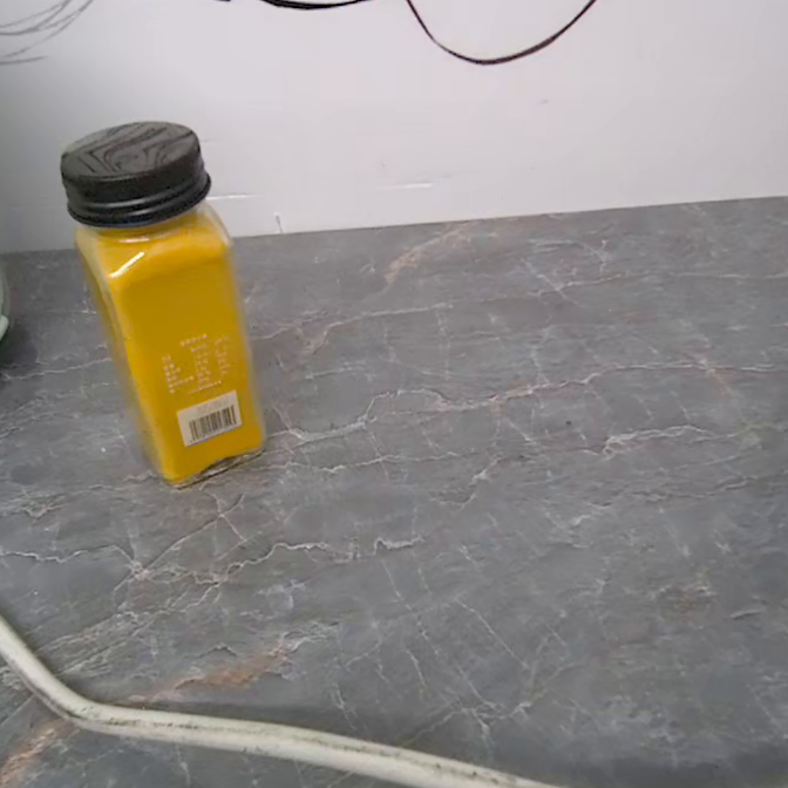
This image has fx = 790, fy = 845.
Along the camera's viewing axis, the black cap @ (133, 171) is 22 cm out.
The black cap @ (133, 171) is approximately 4 cm in width.
